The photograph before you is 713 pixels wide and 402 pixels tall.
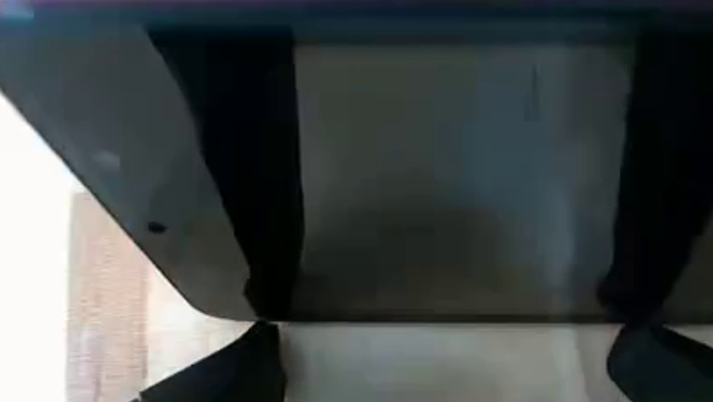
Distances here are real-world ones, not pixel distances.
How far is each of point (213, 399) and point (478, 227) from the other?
4.1 cm

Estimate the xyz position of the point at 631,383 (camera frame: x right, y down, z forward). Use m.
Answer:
(0.050, 0.033, 0.099)

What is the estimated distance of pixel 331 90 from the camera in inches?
2.26

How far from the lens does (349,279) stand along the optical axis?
9.1 centimetres

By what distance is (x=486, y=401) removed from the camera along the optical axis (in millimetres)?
101

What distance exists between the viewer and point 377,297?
96 mm

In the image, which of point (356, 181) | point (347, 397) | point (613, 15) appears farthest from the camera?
point (347, 397)

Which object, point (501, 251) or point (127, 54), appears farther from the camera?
point (501, 251)

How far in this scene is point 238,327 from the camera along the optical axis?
0.361ft

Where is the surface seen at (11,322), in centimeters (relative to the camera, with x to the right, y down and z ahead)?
(-6.7, 2.4, 11.7)

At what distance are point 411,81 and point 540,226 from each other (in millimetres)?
31

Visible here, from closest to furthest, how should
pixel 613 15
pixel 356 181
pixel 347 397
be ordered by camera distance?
pixel 613 15, pixel 356 181, pixel 347 397

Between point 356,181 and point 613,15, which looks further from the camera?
point 356,181

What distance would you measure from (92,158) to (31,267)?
0.065 metres

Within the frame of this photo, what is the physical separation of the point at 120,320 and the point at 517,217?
8.0 centimetres

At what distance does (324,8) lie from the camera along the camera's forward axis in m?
0.051

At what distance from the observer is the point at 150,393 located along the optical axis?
7.6 cm

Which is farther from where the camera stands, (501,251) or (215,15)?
(501,251)

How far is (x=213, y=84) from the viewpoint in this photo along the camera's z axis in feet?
0.189

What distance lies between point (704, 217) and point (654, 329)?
33 millimetres

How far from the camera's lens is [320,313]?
103mm

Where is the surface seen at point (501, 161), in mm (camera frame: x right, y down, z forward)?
(16, -4, 65)
